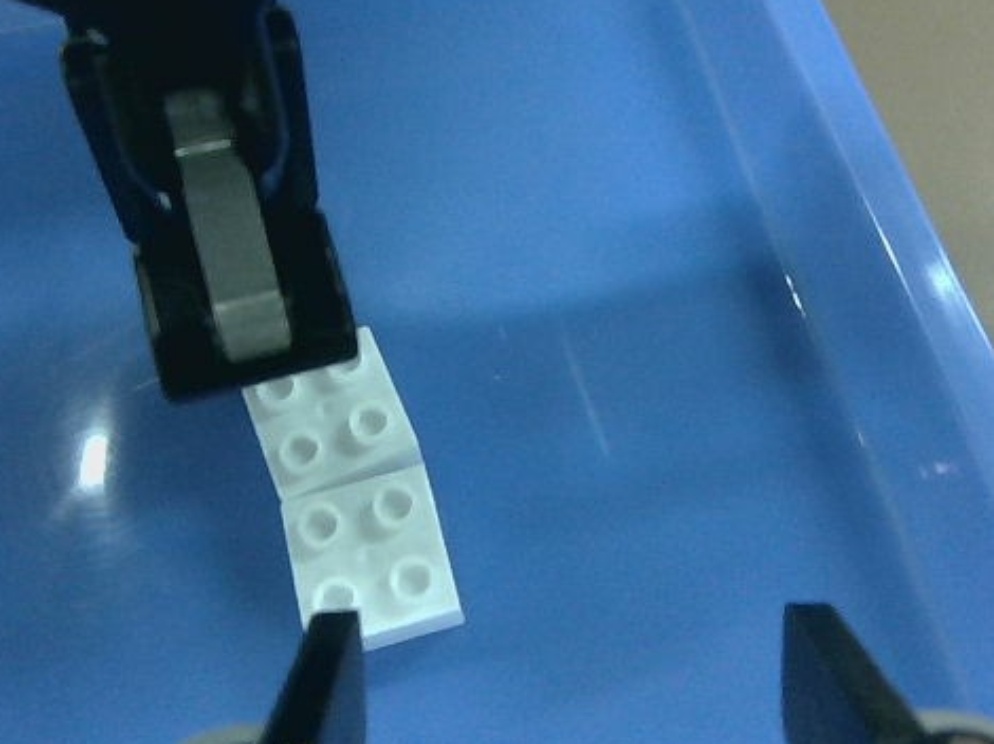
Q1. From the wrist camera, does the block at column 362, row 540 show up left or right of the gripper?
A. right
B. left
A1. B.

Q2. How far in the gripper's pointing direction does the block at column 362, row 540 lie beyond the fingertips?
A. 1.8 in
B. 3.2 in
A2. A.

